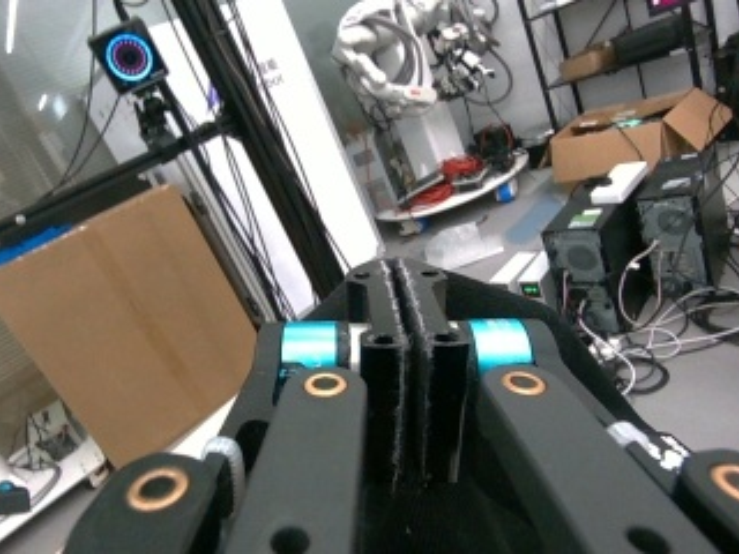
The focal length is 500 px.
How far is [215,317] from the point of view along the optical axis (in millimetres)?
2045

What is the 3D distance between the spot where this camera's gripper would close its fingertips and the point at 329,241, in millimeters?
1317

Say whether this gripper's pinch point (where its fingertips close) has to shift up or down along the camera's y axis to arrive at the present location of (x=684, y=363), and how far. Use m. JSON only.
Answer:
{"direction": "down", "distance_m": 0.213}

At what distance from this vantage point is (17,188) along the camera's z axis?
8.062ft

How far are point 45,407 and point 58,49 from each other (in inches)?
74.40

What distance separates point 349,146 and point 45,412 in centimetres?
216.8

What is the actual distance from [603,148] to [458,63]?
102.7cm

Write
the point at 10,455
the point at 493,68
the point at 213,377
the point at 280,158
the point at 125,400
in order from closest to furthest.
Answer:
the point at 280,158 < the point at 125,400 < the point at 213,377 < the point at 10,455 < the point at 493,68

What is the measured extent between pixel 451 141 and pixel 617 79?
92.3 cm

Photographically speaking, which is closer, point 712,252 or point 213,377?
point 712,252

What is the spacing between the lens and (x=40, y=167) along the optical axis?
2513 mm

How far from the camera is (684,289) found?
150.2 cm

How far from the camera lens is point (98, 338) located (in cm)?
178.3

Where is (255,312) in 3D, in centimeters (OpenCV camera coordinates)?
(-49.8, 15.5, 215.6)

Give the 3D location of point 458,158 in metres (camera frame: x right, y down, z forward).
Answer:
(0.505, -0.684, 2.919)

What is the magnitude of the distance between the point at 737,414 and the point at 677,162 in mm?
776

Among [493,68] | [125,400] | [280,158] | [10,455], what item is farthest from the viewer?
[493,68]

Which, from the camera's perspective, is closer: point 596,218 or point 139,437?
point 596,218

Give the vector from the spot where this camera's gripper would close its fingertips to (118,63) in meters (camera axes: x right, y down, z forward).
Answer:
(-0.548, -0.472, 0.942)

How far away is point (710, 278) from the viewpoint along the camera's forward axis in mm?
1458

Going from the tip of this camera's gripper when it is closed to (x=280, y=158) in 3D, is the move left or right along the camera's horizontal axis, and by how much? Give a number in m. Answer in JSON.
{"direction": "left", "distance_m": 0.247}

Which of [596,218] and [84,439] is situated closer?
[596,218]

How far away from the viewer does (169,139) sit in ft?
3.991

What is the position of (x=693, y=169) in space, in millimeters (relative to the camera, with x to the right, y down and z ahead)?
(921, -307, 1477)

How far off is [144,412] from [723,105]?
112.23 inches

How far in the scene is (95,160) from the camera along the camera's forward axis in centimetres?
249.8

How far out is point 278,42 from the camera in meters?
2.061
